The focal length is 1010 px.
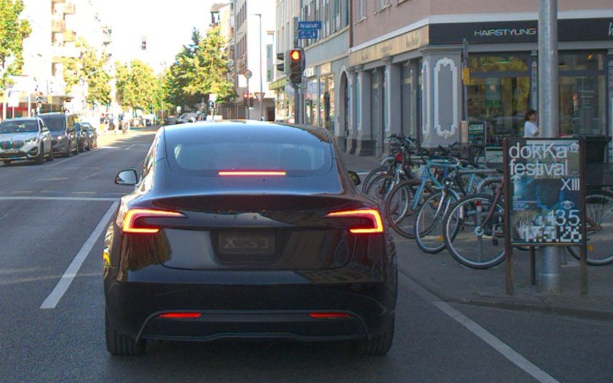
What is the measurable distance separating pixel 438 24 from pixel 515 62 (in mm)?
5536

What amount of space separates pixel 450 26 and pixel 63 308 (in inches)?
823

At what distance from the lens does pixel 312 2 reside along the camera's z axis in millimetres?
50922

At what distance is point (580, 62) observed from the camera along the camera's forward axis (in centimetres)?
3176

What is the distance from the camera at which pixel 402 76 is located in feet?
107

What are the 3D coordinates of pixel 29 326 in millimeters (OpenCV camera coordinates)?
(-2003, 938, 7258)

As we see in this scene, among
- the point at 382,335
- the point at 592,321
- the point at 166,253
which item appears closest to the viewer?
the point at 166,253

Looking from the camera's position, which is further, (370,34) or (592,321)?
(370,34)

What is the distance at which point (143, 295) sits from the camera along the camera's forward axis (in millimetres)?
5857

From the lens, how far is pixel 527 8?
27.0m

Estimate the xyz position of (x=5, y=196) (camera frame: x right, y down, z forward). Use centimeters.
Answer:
(-581, 10, 1923)

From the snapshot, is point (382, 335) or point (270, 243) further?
point (382, 335)

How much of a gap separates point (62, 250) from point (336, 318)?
626 centimetres

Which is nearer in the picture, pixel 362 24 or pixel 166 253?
pixel 166 253

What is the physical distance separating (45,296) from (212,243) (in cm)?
334

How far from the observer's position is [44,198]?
18591mm

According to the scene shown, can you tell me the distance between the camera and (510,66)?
33.1m

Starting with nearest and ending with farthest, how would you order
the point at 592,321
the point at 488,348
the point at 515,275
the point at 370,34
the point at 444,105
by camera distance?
the point at 488,348 → the point at 592,321 → the point at 515,275 → the point at 444,105 → the point at 370,34

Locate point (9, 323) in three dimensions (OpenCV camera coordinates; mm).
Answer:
(-2172, 929, 7326)

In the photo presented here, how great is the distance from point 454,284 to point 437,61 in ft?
61.7

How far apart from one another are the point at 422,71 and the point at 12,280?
65.9 feet

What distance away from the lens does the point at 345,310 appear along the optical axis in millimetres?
5801

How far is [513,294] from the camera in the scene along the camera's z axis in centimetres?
868
